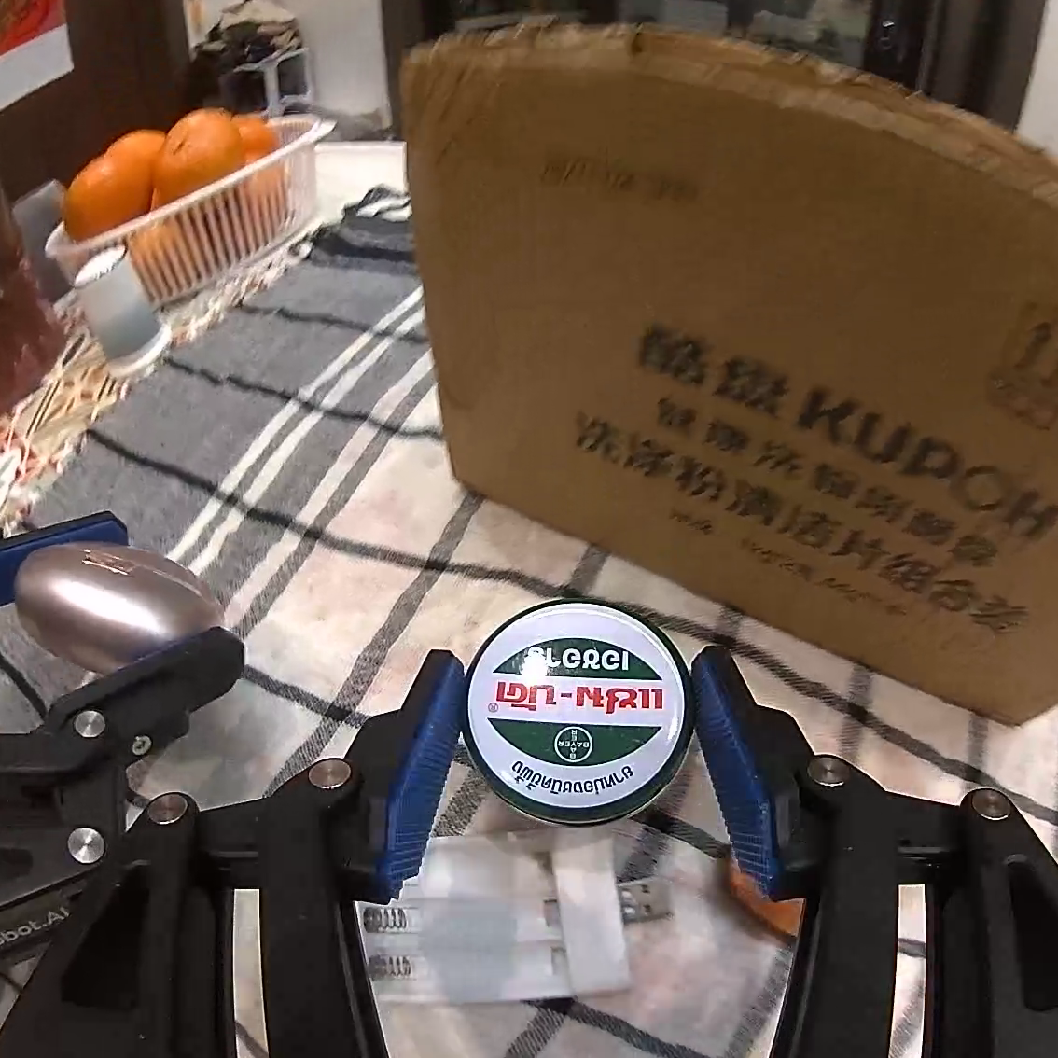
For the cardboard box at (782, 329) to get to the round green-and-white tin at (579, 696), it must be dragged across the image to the left.
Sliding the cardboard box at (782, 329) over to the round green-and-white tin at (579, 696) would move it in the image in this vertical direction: down.
